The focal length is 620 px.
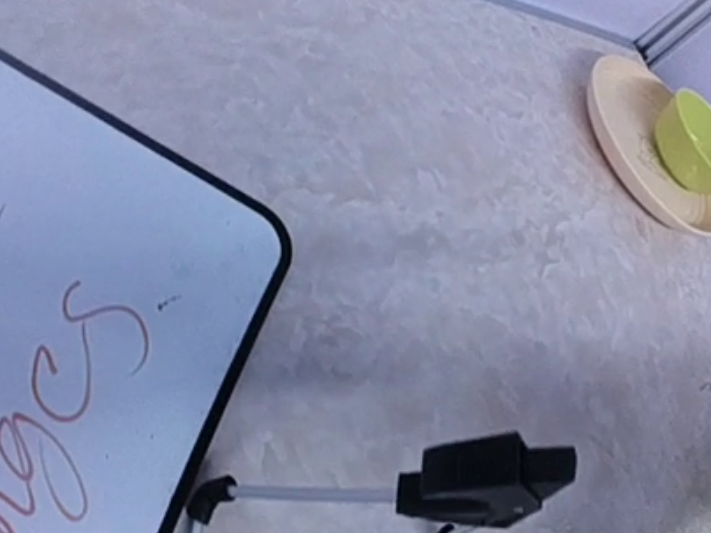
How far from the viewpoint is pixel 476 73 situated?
0.464 meters

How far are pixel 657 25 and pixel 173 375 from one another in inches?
28.01

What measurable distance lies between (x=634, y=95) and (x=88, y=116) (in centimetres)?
49.4

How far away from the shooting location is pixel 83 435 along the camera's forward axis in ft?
0.754

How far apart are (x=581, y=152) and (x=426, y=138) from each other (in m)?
0.166

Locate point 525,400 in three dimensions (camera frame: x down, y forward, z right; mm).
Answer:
(78, 346, 98)

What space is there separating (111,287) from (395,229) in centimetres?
16.3

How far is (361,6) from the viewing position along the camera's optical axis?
17.13 inches

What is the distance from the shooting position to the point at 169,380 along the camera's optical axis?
257 millimetres

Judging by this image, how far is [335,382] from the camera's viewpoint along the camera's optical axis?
296 millimetres

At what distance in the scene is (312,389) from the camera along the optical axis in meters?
0.289

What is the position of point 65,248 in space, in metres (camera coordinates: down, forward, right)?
(-0.009, 0.260, -0.131)

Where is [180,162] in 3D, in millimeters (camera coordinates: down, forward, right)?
(-53, 305, -89)

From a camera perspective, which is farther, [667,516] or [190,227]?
[667,516]

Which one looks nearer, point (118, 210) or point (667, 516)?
point (118, 210)

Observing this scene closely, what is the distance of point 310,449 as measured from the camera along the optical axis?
27.5 cm

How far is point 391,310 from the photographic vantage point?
1.085 feet

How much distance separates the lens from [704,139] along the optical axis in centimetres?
54.9

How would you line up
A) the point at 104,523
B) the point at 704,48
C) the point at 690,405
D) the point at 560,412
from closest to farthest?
the point at 104,523
the point at 560,412
the point at 690,405
the point at 704,48

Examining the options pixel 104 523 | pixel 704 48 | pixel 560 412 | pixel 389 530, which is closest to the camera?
pixel 104 523

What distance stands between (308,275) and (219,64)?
0.458 feet

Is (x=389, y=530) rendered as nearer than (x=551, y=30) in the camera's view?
Yes

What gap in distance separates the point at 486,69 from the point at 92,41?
0.984 feet
